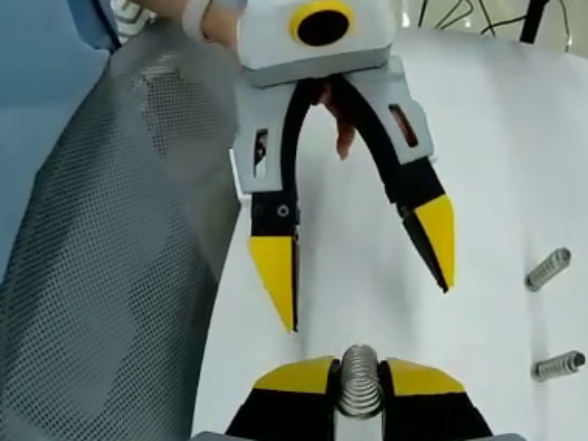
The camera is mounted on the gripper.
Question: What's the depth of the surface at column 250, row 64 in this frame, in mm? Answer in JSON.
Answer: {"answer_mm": 145}

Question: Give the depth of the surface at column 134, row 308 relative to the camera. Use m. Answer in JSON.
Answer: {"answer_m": 0.24}

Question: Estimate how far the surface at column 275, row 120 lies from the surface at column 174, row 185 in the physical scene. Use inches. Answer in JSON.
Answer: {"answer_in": 6}

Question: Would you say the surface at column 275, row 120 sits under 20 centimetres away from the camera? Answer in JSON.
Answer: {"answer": true}

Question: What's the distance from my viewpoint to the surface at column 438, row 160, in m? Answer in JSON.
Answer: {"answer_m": 0.30}

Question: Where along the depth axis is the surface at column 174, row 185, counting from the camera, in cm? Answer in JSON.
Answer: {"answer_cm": 29}

